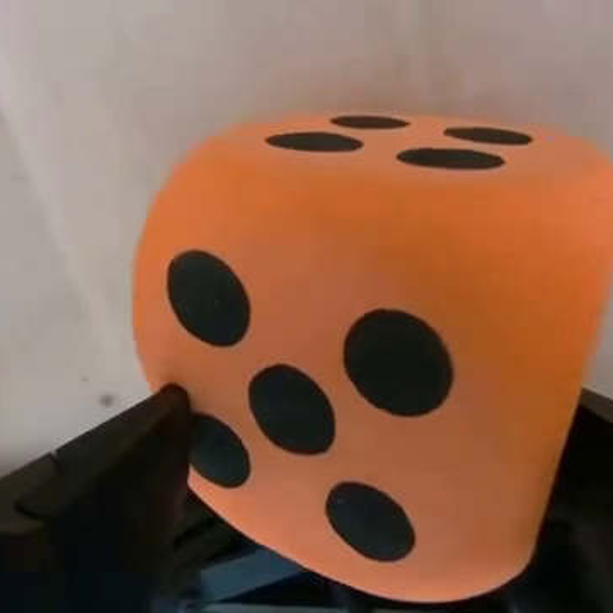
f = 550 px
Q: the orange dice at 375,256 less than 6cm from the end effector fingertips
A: Yes
